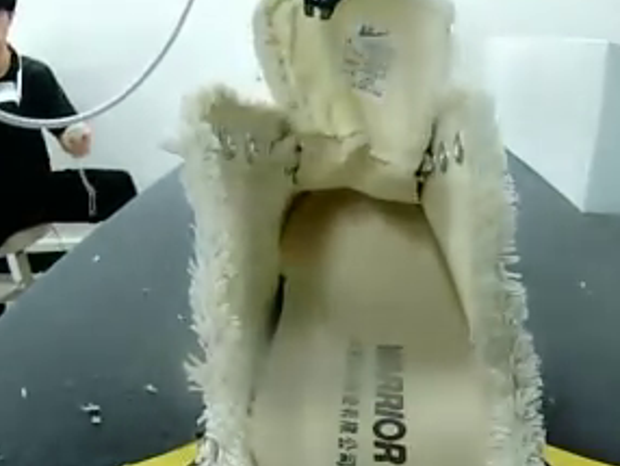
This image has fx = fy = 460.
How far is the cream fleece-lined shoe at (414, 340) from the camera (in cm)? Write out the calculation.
True size: about 6.8 cm
Opposite edges: (205, 350), (527, 335)
Size in pixels = sqrt((527 - 205)^2 + (350 - 335)^2) = 322 px
Distance from the camera = focal length * true size / size in pixels = 460 * 6.8 / 322 = 9.7 cm
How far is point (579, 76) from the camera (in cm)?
32.5
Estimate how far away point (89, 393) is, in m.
0.149
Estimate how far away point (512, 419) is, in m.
0.085
